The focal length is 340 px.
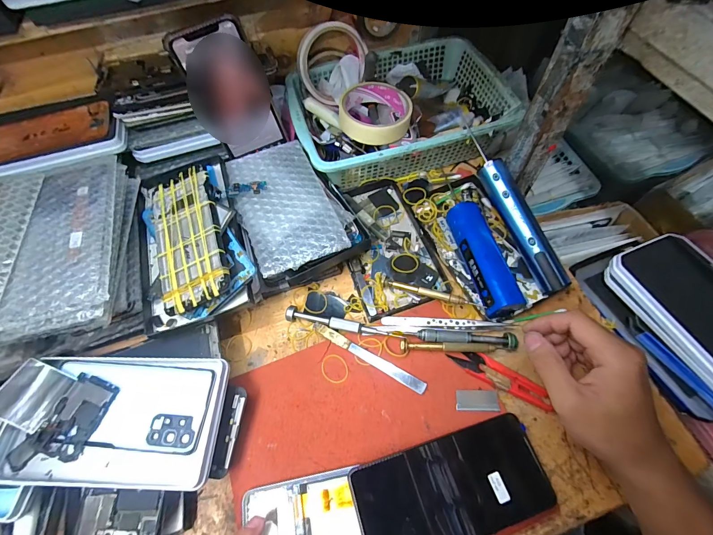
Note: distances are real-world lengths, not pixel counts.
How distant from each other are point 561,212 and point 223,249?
489 millimetres

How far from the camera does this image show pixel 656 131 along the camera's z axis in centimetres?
57.3

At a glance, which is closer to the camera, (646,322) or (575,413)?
(575,413)

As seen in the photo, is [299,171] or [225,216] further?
[299,171]

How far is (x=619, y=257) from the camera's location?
35.5 cm

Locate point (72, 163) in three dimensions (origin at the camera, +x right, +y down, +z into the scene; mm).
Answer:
(-284, -104, 338)

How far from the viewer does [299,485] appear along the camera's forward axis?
287mm

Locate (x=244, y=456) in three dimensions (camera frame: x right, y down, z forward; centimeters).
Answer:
(-10.3, 17.3, 30.8)

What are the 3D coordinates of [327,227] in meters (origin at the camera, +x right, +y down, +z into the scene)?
(-0.030, -0.041, 0.349)

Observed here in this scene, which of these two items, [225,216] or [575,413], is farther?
[225,216]

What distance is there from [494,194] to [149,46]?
430 mm

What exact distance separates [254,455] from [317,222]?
22.9cm

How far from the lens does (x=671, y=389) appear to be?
31.7 cm

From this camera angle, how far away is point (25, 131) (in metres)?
0.380

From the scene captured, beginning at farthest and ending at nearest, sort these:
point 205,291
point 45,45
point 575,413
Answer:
1. point 45,45
2. point 205,291
3. point 575,413

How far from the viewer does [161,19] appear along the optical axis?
16.13 inches

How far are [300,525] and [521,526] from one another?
0.592ft

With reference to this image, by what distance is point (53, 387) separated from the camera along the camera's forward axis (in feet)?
0.993

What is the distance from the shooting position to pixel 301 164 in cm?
38.9

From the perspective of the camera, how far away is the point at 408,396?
32.2 centimetres

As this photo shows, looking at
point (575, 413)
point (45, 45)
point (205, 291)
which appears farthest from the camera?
point (45, 45)

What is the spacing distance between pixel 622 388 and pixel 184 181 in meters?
0.440

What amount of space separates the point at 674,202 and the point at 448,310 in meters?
0.421
